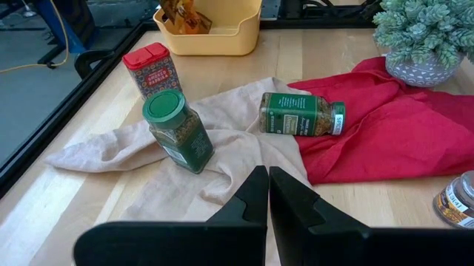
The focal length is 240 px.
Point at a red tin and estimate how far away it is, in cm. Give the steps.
Pixel: (152, 70)
Edges: (135, 80), (173, 65)
Size in pixels = √((173 − 135)² + (80 − 65)²) = 41 px
Physical size ≈ 6.5 cm
Distance from the camera = focal length × physical size / size in pixels = 240 × 6.5 / 41 = 38.0 cm
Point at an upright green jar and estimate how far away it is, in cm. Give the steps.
Pixel: (178, 131)
Edges: (159, 145), (199, 117)
Size in pixels = √((199 − 159)² + (145 − 117)²) = 49 px
Physical size ≈ 5.4 cm
Distance from the camera = focal length × physical size / size in pixels = 240 × 5.4 / 49 = 26.4 cm
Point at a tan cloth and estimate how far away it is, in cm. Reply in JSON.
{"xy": [223, 158], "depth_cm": 27.7}
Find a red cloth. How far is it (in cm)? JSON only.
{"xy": [385, 125], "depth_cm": 29.3}
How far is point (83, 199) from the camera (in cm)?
30.1
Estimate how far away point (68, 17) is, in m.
2.429
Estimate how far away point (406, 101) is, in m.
0.303
